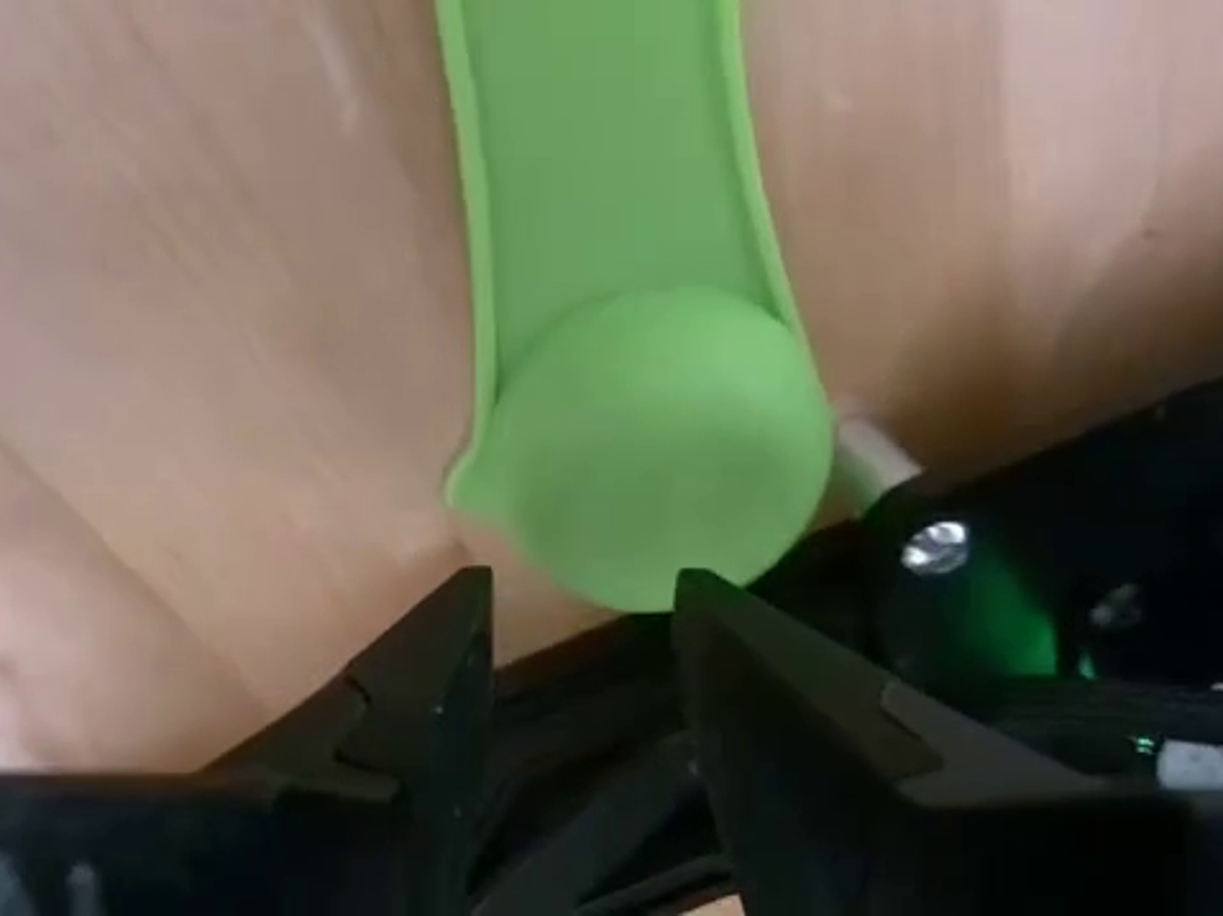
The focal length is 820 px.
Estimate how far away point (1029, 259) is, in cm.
12.7
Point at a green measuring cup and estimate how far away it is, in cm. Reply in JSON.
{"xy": [646, 441], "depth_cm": 12.0}
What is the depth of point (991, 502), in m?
0.120
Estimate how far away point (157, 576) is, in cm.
13.1
